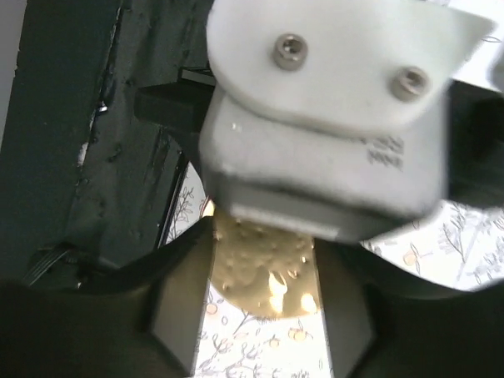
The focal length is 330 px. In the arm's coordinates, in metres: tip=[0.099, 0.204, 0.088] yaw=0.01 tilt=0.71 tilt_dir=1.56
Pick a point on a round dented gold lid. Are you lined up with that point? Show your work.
Round dented gold lid: pixel (263, 273)
Where the gripper would land if lowered vertically: (263, 191)
Error right in the picture ≈ 0.000 m
Error up in the picture ≈ -0.028 m
Picture right, in the arm's axes = (cos(yaw), sin(yaw)) = (cos(0.01), sin(0.01)) = (1.000, 0.010)
Picture up, in the arm's axes = (-sin(yaw), cos(yaw)) = (-0.010, 1.000)
Move = error right × picture right + error up × picture up = 0.000 × (1.000, 0.010) + (-0.028) × (-0.010, 1.000) = (0.000, -0.028) m
Target = tip + move = (0.099, 0.204) + (0.000, -0.028) = (0.099, 0.176) m
Length of the move = √(0.000² + (-0.028)²) = 0.028 m
Lined up (within 0.02 m)? 0.028 ≥ 0.02, so no
